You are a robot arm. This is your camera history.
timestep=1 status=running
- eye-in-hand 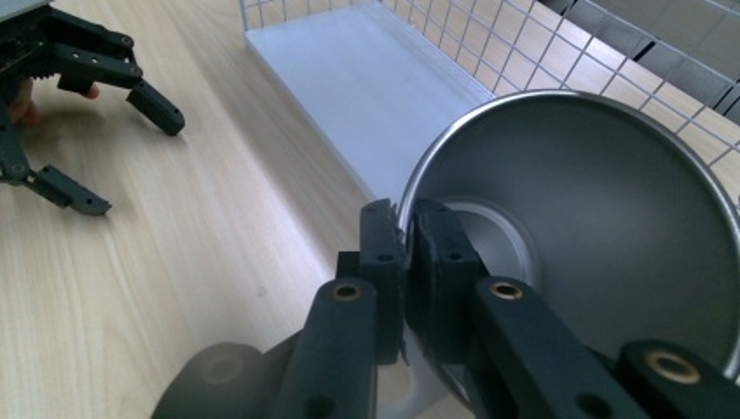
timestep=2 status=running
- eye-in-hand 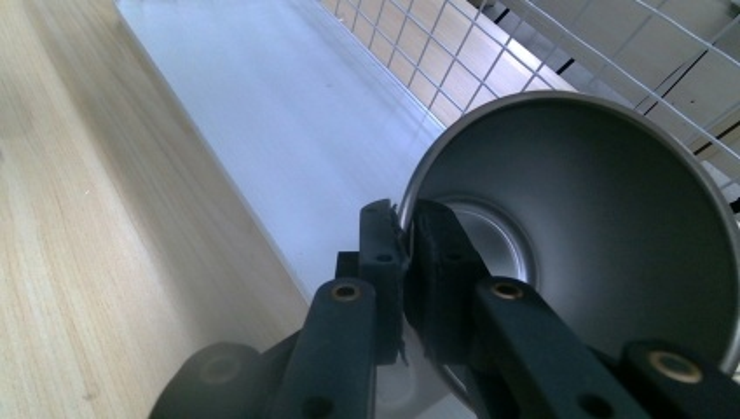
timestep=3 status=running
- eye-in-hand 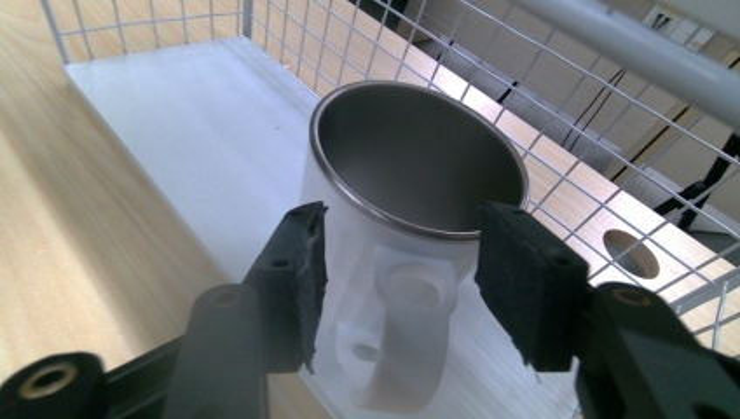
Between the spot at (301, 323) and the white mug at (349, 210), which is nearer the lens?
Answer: The spot at (301, 323)
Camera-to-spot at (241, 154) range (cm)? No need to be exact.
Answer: ~26 cm
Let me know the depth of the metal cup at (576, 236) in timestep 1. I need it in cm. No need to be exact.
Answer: ~16 cm
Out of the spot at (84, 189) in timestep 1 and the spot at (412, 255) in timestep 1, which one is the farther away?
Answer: The spot at (84, 189) in timestep 1
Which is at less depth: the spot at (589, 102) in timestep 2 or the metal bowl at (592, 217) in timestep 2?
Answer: The spot at (589, 102) in timestep 2
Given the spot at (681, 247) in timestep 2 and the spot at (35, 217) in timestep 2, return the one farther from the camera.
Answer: The spot at (35, 217) in timestep 2
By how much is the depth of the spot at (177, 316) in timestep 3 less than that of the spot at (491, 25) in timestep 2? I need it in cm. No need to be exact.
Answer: 22 cm
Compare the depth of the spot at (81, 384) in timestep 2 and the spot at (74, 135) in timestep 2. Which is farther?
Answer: The spot at (74, 135) in timestep 2
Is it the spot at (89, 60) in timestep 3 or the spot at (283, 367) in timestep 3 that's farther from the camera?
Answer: The spot at (89, 60) in timestep 3
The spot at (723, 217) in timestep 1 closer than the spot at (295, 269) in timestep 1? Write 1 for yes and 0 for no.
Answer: 1
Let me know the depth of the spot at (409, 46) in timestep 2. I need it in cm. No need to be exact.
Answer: ~35 cm
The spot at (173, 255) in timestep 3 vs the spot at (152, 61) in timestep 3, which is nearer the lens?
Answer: The spot at (173, 255) in timestep 3
